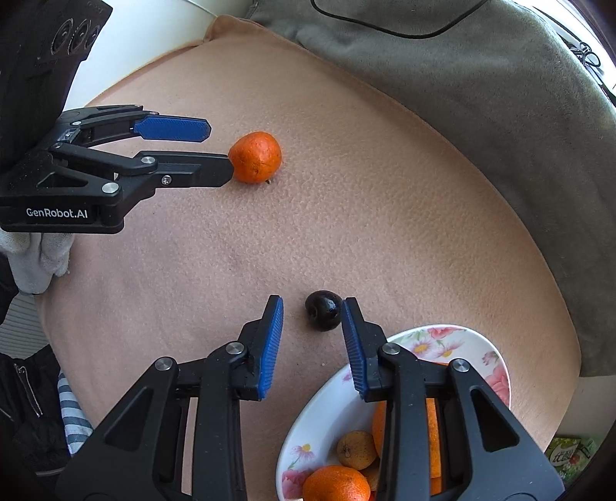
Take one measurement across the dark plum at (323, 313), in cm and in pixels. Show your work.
True size ≈ 2.5 cm
Edges: (323, 290), (323, 331)
Size in pixels = 331 - 290 = 41 px
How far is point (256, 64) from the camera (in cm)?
23.9
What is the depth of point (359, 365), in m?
0.076
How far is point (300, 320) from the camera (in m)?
0.144
